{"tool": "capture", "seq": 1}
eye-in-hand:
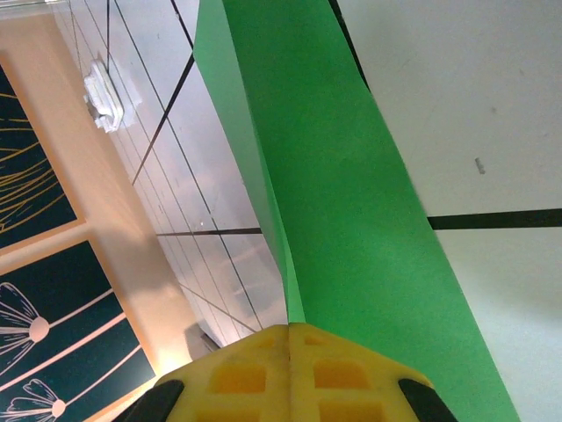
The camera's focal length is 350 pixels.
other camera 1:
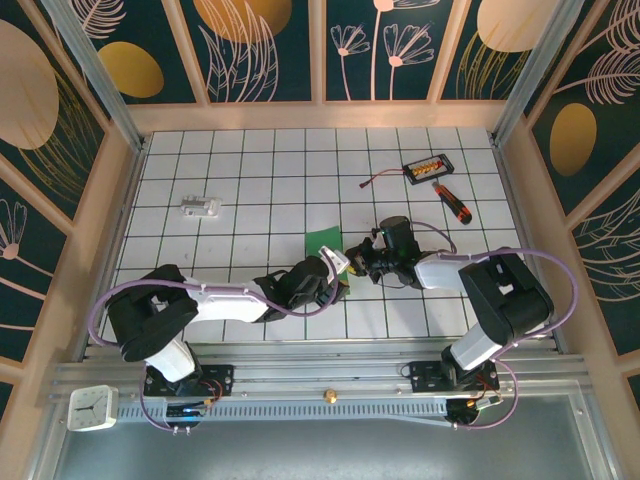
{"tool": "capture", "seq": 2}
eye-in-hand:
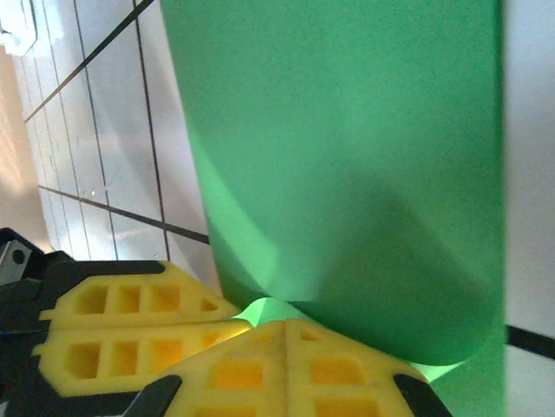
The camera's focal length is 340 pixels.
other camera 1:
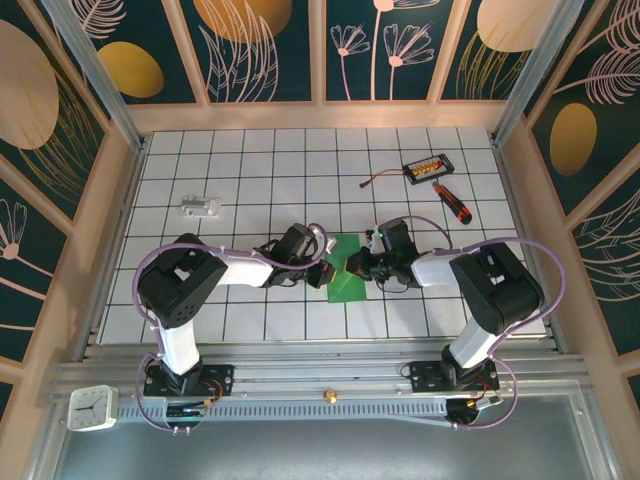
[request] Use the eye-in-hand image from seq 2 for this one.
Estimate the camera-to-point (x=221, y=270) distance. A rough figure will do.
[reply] 14 centimetres
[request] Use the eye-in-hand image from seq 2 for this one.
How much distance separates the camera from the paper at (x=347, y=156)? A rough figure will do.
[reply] 8 centimetres
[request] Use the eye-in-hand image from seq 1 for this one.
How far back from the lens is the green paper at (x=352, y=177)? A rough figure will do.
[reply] 11 centimetres
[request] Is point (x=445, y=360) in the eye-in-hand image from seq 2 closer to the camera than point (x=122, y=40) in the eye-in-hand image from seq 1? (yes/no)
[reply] yes
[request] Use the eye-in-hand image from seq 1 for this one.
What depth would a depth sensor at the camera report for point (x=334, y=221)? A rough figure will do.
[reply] 12 centimetres
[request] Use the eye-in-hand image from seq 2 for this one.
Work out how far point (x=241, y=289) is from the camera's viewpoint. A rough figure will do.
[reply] 13 centimetres
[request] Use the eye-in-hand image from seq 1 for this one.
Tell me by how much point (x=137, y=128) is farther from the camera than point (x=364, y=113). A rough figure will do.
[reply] 29 centimetres
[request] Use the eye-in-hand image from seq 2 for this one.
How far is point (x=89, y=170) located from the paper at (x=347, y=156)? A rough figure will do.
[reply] 26 centimetres
